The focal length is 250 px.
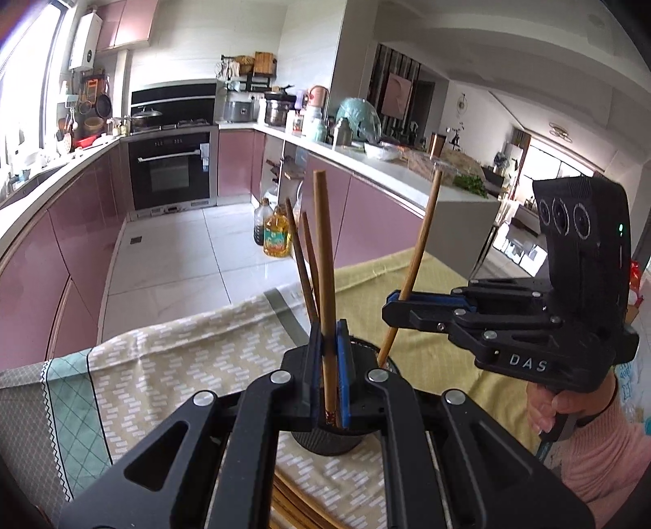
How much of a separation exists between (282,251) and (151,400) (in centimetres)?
154.4

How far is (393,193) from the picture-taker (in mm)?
826

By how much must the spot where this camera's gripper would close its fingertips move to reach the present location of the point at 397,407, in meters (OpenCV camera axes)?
(0.021, 0.008, -0.067)

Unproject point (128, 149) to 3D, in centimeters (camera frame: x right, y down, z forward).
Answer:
(-163.8, -93.8, 141.5)

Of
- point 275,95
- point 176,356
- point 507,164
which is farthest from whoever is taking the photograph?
point 507,164

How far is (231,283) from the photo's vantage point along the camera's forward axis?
1430mm

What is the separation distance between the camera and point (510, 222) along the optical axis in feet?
12.586

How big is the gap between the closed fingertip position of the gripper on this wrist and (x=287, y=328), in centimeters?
20.3

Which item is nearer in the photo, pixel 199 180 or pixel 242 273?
pixel 242 273

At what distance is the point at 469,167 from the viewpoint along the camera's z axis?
6.260ft

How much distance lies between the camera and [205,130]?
173.3cm

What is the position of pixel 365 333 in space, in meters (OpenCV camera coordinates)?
(0.054, 0.097, 0.339)

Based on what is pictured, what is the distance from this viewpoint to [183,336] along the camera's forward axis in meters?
0.262

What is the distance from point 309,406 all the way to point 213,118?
2.677m

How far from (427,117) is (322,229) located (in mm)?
4769

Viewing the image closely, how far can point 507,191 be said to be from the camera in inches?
186.90

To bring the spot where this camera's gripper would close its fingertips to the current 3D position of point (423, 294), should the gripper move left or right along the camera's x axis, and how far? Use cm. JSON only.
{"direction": "right", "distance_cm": 6.4}

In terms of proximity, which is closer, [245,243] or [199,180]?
[245,243]

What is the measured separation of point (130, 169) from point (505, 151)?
772.1 centimetres

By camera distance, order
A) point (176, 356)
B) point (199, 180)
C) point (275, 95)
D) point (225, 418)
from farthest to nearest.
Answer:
point (199, 180)
point (275, 95)
point (176, 356)
point (225, 418)

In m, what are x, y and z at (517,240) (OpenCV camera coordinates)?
(3.467, -0.426, 3.584)

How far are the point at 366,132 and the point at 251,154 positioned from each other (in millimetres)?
1152

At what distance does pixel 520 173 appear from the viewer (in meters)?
4.888

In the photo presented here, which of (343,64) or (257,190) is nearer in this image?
(343,64)

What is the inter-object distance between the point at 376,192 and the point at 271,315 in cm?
70.5

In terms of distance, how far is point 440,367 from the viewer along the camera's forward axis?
0.303 m

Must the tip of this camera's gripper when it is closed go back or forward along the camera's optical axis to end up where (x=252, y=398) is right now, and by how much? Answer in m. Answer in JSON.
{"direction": "back", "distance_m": 0.062}
